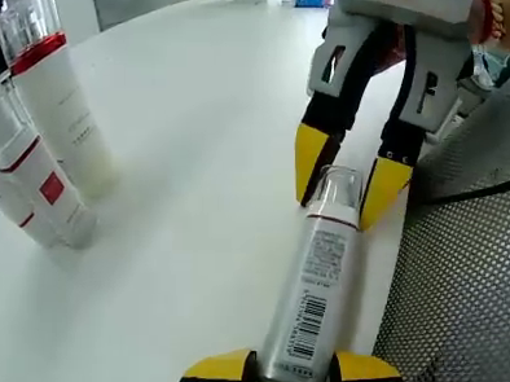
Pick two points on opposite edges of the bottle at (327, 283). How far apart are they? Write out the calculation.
Actual span ≈ 2.8 cm
Edges: (290, 272), (349, 291)
Span in pixels = sqrt((349 - 290)^2 + (291 - 272)^2) = 62 px
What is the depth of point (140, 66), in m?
0.348
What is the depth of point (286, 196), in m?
0.181
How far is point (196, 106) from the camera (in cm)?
25.1
